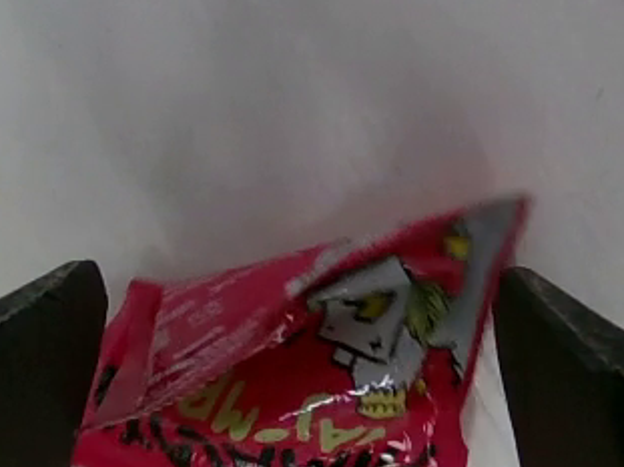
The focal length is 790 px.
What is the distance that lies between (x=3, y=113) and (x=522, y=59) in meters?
0.113

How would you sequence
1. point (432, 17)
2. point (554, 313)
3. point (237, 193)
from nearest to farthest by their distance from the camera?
point (554, 313) → point (432, 17) → point (237, 193)

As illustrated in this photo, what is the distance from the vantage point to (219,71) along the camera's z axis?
15.5cm

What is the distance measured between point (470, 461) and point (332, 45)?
9.2cm

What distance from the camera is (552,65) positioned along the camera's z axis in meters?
0.134

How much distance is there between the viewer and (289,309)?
5.50 inches

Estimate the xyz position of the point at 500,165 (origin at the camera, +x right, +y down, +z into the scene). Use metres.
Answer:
(0.035, -0.013, 0.144)

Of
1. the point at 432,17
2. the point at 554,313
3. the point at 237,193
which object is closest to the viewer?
the point at 554,313

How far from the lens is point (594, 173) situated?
13.9 cm

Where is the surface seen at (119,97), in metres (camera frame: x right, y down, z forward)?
(-0.040, -0.029, 0.164)

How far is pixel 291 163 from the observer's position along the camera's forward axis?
0.157 metres

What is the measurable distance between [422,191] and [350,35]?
3.2cm

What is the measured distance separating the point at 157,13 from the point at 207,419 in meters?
0.079

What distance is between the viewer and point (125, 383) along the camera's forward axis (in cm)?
14.6

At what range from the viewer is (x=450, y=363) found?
0.143 m

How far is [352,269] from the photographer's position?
0.143m

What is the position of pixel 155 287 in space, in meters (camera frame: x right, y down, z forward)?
(-0.031, 0.011, 0.156)

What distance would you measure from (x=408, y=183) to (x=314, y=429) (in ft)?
0.161

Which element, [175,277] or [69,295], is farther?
[175,277]

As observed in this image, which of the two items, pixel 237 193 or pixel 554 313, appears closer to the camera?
pixel 554 313

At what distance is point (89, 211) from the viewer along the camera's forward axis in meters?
0.177

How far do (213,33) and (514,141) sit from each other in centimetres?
6.1

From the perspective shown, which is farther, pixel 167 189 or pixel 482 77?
pixel 167 189
